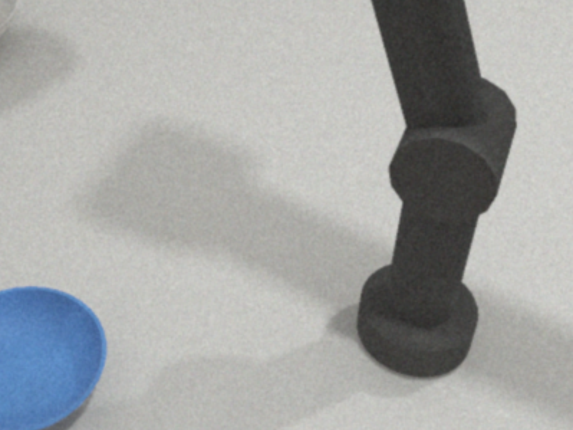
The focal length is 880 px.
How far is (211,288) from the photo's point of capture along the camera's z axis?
25.35 inches

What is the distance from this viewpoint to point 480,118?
48.1 cm

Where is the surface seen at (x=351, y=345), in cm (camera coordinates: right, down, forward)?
(4.3, 8.8, 61.6)

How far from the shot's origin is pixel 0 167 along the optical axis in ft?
2.373

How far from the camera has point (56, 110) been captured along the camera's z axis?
0.783 m

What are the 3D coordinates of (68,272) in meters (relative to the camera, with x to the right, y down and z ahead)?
(-0.162, 0.043, 0.646)

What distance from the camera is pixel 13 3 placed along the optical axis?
856 millimetres

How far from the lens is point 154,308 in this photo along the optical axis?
2.058 feet

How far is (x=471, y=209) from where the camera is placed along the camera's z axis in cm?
49.4

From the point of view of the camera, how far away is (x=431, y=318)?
58.1 centimetres

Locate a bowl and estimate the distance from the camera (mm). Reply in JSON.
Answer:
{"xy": [16, 361], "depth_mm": 582}
